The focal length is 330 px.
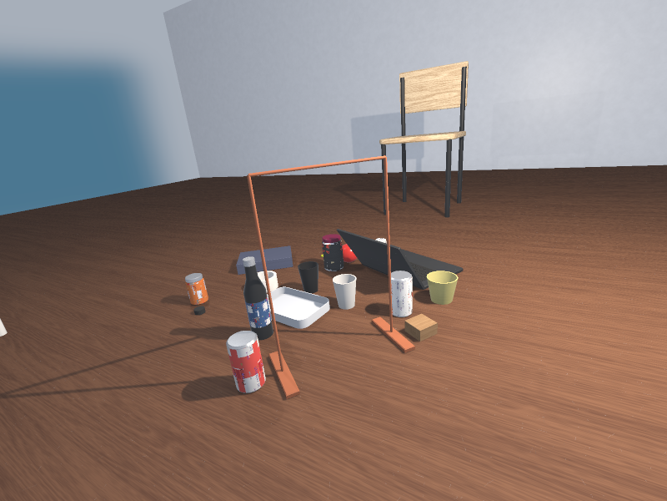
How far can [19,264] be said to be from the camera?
5.903ft

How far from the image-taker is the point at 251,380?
70.4 cm

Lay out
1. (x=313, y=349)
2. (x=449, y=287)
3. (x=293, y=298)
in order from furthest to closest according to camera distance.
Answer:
(x=293, y=298), (x=449, y=287), (x=313, y=349)

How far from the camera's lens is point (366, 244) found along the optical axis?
1.131 meters

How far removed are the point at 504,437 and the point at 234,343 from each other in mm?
533

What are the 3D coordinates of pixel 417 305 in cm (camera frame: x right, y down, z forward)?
(25.8, 16.8, 100.4)

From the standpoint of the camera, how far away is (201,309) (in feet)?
3.519

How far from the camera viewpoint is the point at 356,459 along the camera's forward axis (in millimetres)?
549

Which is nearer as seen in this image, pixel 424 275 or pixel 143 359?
pixel 143 359

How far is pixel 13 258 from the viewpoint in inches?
75.68

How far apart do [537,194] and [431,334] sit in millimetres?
1889

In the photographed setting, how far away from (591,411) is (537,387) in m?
0.089

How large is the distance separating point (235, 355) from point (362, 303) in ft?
1.549

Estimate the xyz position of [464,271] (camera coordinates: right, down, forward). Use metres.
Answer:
(0.481, 0.078, 1.196)

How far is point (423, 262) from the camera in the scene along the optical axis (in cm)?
128.0

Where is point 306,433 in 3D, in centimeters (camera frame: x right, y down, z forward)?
(-5.0, 34.0, 60.6)

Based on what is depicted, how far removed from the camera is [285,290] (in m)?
1.148

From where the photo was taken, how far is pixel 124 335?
99.4cm

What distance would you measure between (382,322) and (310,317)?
0.207m

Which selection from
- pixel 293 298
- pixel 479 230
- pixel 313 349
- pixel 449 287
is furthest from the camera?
pixel 479 230

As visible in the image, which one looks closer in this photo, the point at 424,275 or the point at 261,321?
the point at 261,321

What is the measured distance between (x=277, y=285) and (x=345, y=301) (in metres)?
0.322

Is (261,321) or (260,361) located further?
(261,321)
